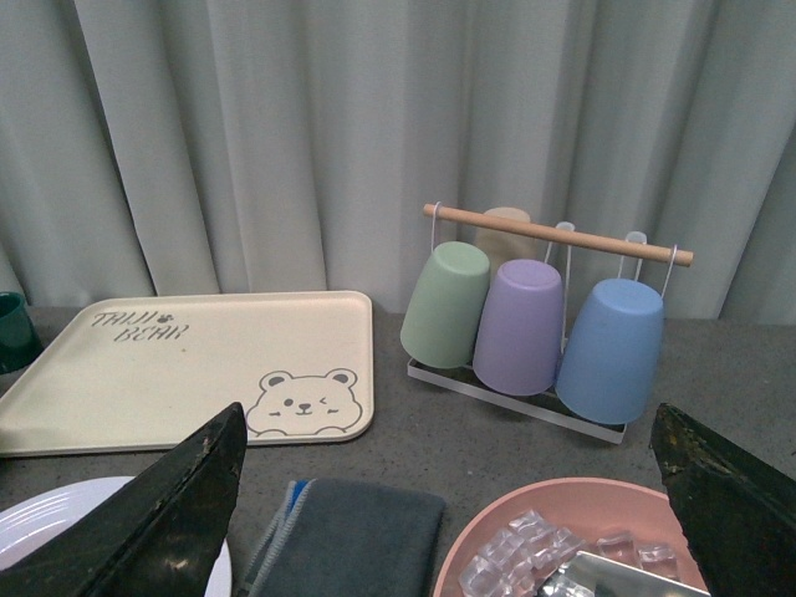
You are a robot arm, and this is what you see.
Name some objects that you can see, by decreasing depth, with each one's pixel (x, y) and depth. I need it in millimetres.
- green cup: [20, 345]; 566 mm
- cream bear tray: [126, 373]; 554 mm
- beige cup: [500, 246]; 523 mm
- green cup: [440, 323]; 454 mm
- purple cup: [518, 351]; 424 mm
- blue cup: [608, 367]; 393 mm
- white plate: [25, 526]; 367 mm
- dark gray folded cloth: [327, 537]; 364 mm
- pink bowl: [591, 508]; 313 mm
- clear plastic ice cube: [620, 547]; 307 mm
- clear plastic ice cube: [531, 525]; 301 mm
- clear plastic ice cube: [503, 546]; 293 mm
- clear plastic ice cube: [566, 544]; 292 mm
- clear plastic ice cube: [545, 562]; 287 mm

